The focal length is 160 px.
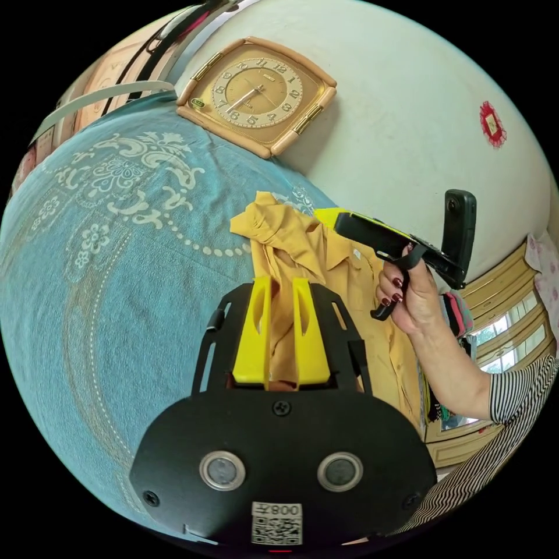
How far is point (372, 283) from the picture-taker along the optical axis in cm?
47.6

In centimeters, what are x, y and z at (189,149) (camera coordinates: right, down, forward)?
(-18.9, -27.9, 23.6)

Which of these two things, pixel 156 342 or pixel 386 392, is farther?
pixel 386 392

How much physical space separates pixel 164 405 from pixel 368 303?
1.515 ft

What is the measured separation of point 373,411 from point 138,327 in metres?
0.17

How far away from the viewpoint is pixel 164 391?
10.1cm

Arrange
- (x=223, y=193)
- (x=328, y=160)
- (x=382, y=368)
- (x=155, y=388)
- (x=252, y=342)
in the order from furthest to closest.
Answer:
1. (x=328, y=160)
2. (x=382, y=368)
3. (x=223, y=193)
4. (x=155, y=388)
5. (x=252, y=342)

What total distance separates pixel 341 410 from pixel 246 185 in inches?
14.25

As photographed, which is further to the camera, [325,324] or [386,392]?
[386,392]

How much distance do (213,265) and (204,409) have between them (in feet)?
0.53

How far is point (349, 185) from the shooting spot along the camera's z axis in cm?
57.0

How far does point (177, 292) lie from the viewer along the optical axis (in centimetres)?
14.5

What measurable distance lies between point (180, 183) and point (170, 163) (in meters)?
0.06

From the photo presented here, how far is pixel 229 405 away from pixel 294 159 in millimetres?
698

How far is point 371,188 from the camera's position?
0.56 meters

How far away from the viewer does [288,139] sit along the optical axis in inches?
14.34

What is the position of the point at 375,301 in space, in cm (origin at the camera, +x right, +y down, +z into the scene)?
(27.6, 4.9, 43.3)

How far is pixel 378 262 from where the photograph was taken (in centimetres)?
51.9

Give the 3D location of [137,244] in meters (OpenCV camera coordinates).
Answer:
(-0.154, -0.043, 0.132)

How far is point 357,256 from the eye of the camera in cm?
48.3

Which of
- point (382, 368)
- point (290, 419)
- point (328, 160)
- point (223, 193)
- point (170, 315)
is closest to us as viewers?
point (290, 419)

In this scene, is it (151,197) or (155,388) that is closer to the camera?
(155,388)

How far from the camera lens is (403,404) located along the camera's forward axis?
323mm
